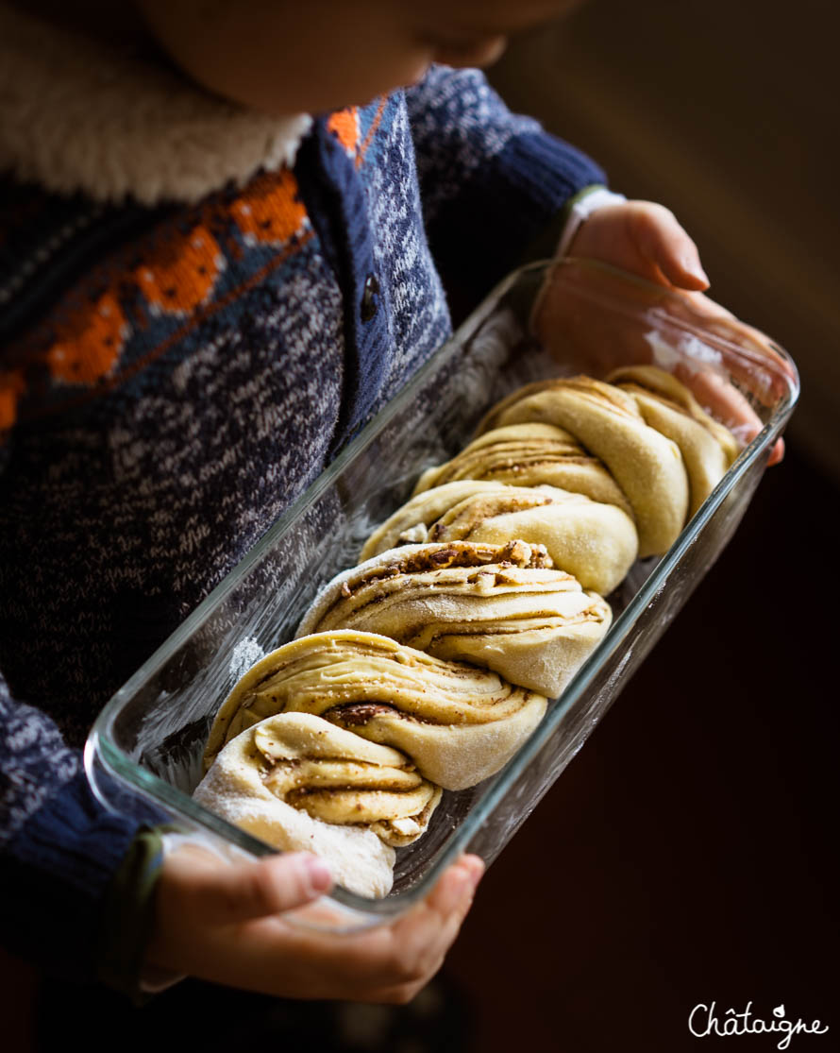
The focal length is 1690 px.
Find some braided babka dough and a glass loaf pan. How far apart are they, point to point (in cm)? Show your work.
Braided babka dough: pixel (387, 703), depth ~ 50.9 cm
Glass loaf pan: pixel (370, 492), depth ~ 60.3 cm
Difference in the image plane ~ 6.6 cm
Depth difference = 60.3 - 50.9 = 9.4 cm
Distance = sqrt(difference in the image plane**2 + depth difference**2) = sqrt(6.6**2 + 9.4**2) = 11.5 cm
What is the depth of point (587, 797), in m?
0.851
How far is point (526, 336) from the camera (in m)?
0.658
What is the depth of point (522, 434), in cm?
60.1
